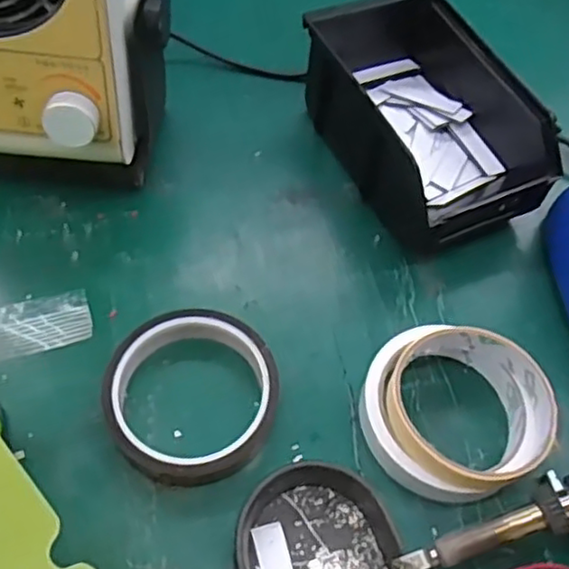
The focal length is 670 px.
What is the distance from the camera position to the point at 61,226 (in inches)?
16.84

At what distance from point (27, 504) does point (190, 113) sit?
332mm

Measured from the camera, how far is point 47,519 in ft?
0.66

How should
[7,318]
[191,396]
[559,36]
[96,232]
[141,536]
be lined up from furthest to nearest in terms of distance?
[559,36]
[96,232]
[191,396]
[141,536]
[7,318]

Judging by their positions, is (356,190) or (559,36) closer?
(356,190)

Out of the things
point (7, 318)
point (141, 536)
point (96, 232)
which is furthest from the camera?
point (96, 232)

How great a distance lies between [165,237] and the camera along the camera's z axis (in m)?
0.43

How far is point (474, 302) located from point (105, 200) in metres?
0.25

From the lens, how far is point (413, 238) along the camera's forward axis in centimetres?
41.9

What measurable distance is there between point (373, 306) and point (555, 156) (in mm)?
145

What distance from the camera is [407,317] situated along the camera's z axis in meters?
0.41

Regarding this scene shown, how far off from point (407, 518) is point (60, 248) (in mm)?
258

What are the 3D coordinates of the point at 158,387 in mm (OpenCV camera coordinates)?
(-70, 58, 376)

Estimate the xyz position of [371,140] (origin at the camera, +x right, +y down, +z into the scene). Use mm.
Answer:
(55, -91, 420)

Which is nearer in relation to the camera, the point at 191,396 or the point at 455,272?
the point at 191,396

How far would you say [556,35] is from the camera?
0.55 meters

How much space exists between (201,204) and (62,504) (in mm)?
200

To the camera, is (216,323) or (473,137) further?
(473,137)

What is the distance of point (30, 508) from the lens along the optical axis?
0.655 ft

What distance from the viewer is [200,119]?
18.62 inches

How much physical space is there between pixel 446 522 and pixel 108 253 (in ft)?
0.82

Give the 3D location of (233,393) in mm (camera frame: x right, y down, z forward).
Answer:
(-29, 61, 379)

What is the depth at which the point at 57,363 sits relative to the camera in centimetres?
38.2
